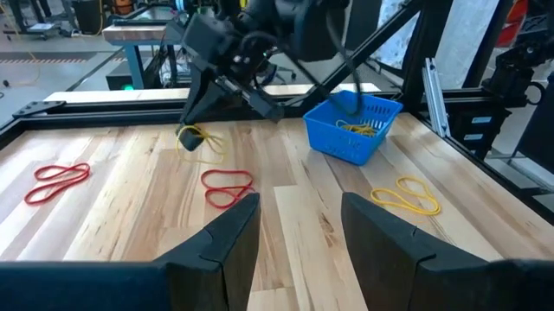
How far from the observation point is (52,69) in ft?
10.89

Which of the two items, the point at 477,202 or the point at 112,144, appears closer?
the point at 477,202

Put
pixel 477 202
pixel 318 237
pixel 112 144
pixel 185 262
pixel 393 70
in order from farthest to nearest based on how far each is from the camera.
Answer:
pixel 393 70
pixel 112 144
pixel 477 202
pixel 318 237
pixel 185 262

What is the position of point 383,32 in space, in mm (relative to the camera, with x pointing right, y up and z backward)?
(185, 221, -491)

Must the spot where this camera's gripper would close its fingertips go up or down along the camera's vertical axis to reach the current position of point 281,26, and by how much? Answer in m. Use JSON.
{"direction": "up", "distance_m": 0.159}

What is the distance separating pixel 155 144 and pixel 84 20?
5.60m

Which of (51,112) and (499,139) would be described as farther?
(499,139)

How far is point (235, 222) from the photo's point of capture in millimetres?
77

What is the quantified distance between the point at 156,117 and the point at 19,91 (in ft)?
10.97

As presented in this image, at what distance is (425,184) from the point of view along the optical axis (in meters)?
0.39

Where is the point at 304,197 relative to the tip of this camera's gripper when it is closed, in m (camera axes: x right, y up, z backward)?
(0.022, -0.032, -0.249)

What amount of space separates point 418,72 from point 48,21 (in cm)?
610.3

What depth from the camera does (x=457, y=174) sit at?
15.94 inches

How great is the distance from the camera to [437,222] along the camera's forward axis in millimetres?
327

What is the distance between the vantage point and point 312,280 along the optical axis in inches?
10.33

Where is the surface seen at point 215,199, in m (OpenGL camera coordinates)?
(-0.079, -0.052, -0.352)

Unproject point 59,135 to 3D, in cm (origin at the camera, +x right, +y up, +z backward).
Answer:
(-37.3, 3.8, -47.1)

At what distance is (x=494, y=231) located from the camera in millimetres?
317

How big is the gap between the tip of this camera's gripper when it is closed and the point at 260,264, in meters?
0.19

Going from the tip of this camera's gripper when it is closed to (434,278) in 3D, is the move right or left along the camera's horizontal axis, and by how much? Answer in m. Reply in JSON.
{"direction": "right", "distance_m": 0.020}

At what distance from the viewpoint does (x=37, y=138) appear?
46.1 cm

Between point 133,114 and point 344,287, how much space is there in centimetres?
45.2

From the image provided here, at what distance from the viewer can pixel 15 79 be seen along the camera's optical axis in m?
3.04

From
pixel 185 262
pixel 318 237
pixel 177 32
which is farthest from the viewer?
pixel 177 32

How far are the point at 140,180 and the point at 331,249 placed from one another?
0.26m

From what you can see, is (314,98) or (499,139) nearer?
(314,98)

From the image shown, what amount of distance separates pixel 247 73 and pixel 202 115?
0.262ft
